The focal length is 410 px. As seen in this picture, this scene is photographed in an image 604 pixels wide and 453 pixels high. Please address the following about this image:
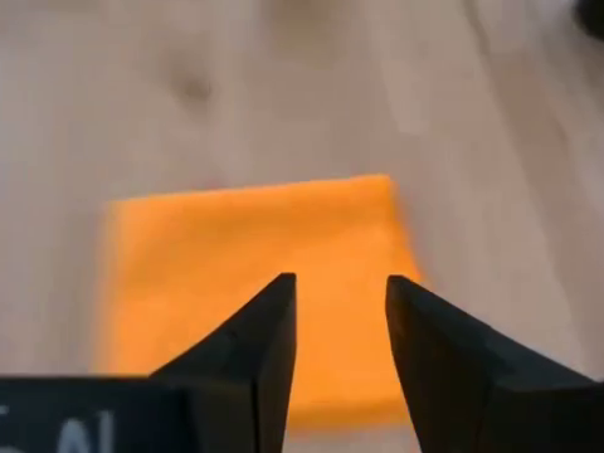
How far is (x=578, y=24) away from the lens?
15.72 inches

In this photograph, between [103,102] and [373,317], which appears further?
[103,102]

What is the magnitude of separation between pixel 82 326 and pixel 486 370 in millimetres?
243

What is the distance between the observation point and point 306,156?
0.305 meters

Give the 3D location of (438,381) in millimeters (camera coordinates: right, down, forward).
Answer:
(25, 29, 74)

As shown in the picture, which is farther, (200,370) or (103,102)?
(103,102)

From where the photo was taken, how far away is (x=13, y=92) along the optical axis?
0.964ft

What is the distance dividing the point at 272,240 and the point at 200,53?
6.62 inches

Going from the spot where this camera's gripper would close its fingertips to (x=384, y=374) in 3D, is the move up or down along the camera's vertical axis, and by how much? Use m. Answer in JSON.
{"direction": "down", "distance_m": 0.069}

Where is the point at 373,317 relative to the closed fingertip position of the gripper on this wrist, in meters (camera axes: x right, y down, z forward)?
(0.033, 0.039, 0.151)

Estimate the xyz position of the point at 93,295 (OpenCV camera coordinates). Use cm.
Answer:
(-12.6, 4.2, 24.9)

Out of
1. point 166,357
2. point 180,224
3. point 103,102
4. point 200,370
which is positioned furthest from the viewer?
point 103,102

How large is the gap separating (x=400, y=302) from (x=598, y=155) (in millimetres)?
349

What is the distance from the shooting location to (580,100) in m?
0.365

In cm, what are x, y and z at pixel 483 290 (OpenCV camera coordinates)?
(12.7, 4.4, 28.2)

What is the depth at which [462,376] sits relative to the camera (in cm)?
6.6

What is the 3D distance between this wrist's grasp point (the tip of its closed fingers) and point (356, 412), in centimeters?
15.3

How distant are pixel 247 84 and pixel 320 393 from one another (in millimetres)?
231

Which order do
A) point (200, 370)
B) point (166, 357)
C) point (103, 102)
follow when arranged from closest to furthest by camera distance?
point (200, 370) → point (166, 357) → point (103, 102)

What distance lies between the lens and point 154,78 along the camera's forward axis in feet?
1.026

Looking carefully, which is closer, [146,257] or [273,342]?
[273,342]

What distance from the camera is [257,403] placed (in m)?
0.063

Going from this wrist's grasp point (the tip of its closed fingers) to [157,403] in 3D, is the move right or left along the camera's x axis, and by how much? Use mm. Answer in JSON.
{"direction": "left", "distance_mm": 25}

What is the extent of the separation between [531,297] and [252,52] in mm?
284

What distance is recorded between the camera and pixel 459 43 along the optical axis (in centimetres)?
37.3

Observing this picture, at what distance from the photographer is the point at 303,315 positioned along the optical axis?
0.257m

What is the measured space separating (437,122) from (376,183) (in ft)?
0.283
